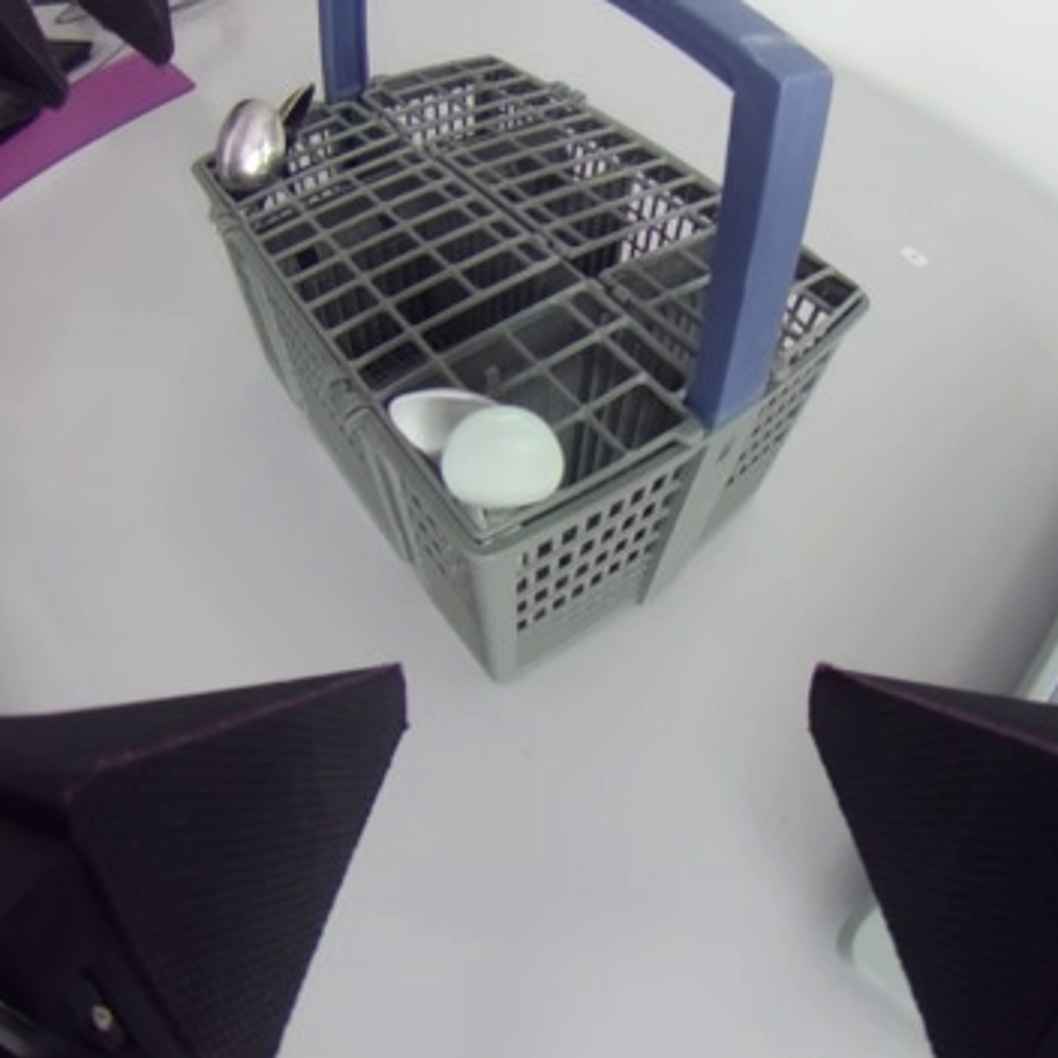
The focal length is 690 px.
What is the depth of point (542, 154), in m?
0.22
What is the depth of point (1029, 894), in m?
0.05
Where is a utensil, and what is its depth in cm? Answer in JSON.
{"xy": [500, 452], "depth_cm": 13.6}
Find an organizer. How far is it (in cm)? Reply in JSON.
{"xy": [485, 250], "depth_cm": 19.2}
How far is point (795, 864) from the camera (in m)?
0.22
